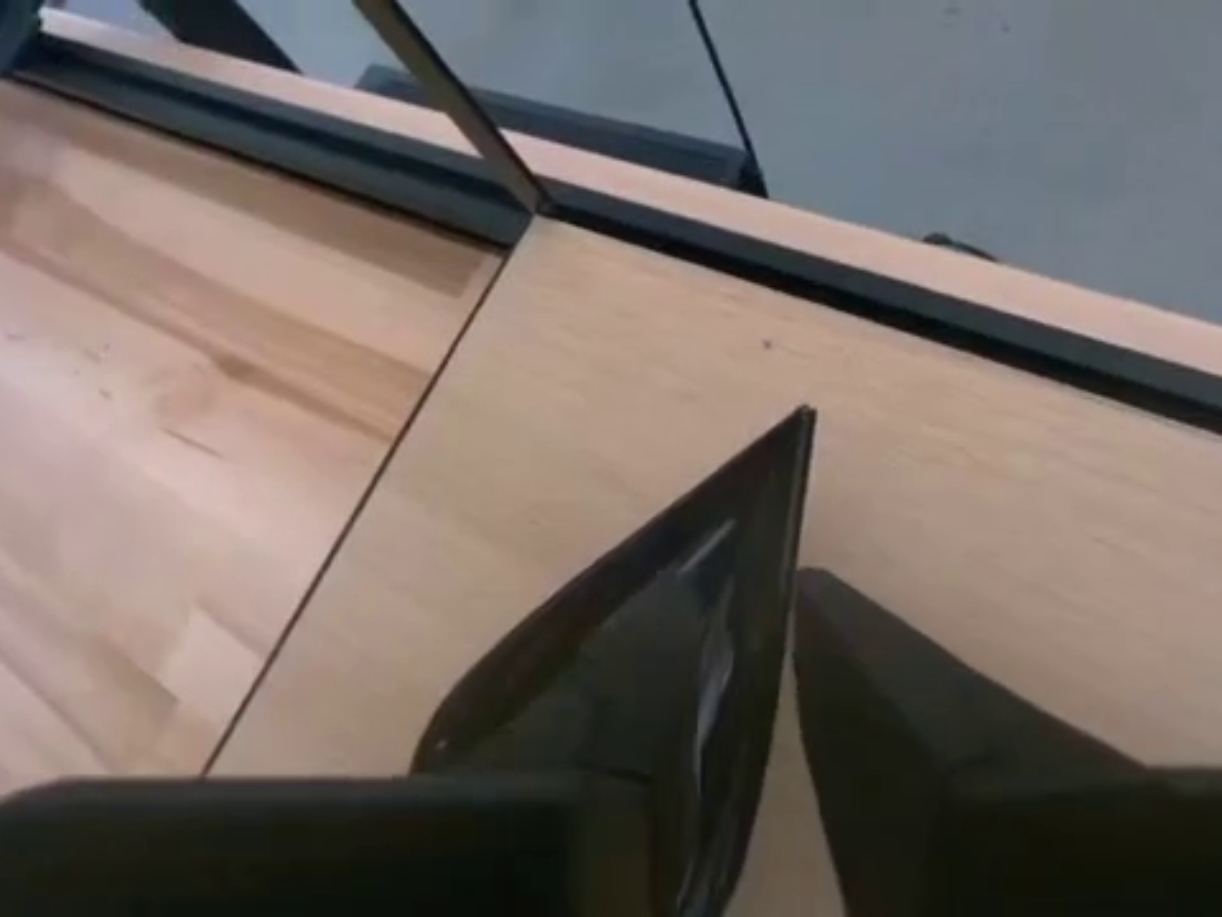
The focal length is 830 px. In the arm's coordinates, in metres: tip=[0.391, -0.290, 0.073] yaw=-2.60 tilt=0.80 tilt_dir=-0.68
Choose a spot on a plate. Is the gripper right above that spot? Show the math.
Plate: pixel (749, 615)
Spot straight below the gripper: (781, 628)
Error right in the picture ≈ -0.005 m
Error up in the picture ≈ 0.002 m
Picture right, in the arm's axes = (cos(yaw), sin(yaw)) = (cos(-2.60), sin(-2.60)) = (-0.857, -0.516)
Picture up, in the arm's axes = (-sin(yaw), cos(yaw)) = (0.516, -0.857)
Move = error right × picture right + error up × picture up = -0.005 × (-0.857, -0.516) + 0.002 × (0.516, -0.857) = (0.005, 0.001) m
Goal = tip + move = (0.391, -0.290) + (0.005, 0.001) = (0.396, -0.289) m
Length of the move = √(0.005² + 0.001²) = 0.005 m
Lined up (within 0.02 m)? 0.005 < 0.02, so yes
